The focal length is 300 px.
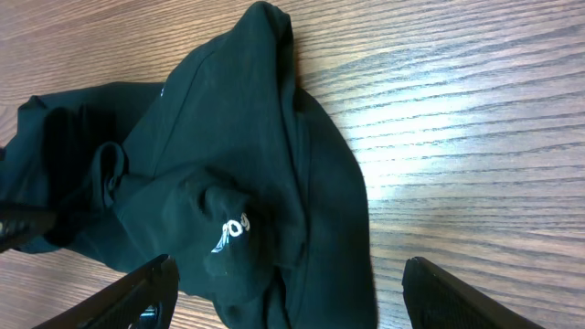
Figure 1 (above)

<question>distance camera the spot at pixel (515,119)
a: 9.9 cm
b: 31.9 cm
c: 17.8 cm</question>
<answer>c: 17.8 cm</answer>
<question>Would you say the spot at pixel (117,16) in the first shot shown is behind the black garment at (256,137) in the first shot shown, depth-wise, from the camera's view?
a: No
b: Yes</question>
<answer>b: Yes</answer>
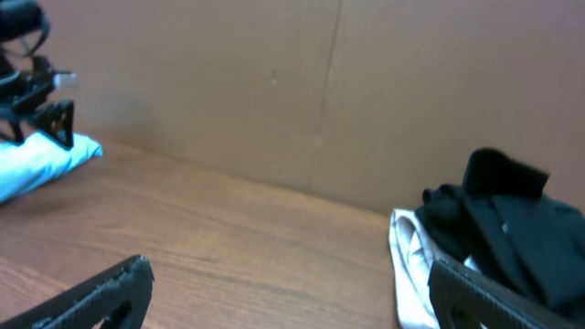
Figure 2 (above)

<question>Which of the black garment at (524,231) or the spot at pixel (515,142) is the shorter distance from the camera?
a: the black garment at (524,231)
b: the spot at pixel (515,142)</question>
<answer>a: the black garment at (524,231)</answer>
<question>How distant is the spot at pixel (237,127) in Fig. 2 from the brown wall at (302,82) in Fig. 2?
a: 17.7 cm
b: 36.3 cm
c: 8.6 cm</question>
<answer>a: 17.7 cm</answer>
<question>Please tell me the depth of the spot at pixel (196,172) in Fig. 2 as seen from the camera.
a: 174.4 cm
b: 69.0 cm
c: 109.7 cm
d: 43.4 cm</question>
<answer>b: 69.0 cm</answer>
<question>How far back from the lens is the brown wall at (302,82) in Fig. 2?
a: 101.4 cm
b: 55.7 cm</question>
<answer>b: 55.7 cm</answer>
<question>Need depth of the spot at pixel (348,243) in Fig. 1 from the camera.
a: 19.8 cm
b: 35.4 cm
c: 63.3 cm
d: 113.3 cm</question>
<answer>a: 19.8 cm</answer>
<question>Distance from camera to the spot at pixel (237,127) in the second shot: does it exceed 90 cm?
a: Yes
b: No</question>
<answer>b: No</answer>
